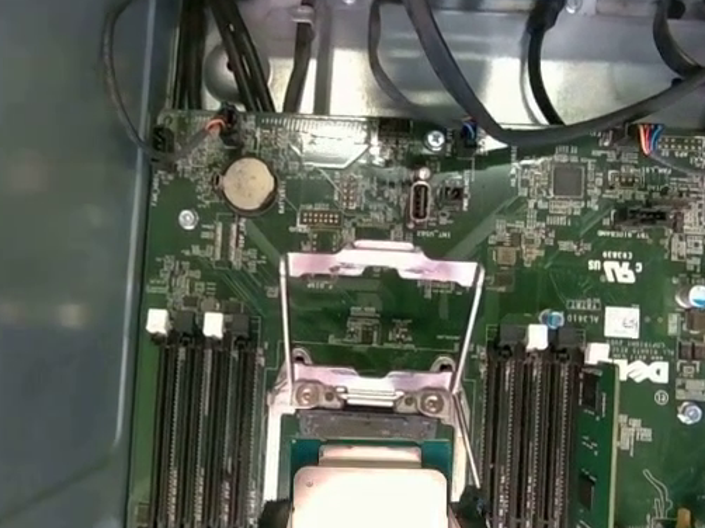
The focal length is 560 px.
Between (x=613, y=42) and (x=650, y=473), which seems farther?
(x=613, y=42)

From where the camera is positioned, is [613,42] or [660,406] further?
[613,42]

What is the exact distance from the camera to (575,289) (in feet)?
0.705

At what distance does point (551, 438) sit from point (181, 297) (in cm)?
15.1

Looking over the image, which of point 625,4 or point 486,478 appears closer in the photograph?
point 486,478

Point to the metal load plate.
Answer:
(375,270)

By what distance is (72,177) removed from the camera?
164mm

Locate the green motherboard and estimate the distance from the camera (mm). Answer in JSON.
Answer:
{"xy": [565, 226], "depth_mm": 217}

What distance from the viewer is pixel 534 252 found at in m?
0.216

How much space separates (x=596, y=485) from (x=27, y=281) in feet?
0.613

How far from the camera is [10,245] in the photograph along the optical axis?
13.6 centimetres

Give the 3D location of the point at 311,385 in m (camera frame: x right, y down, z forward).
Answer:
(-0.015, 0.045, 0.205)

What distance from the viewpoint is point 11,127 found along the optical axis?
133 millimetres

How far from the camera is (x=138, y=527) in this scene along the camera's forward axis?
0.206m

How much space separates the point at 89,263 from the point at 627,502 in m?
0.212

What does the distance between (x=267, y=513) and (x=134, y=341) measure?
0.336 ft

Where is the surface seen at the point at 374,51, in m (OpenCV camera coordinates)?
(0.009, -0.086, 0.230)

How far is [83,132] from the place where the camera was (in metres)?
0.170

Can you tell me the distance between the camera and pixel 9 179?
13.4 cm
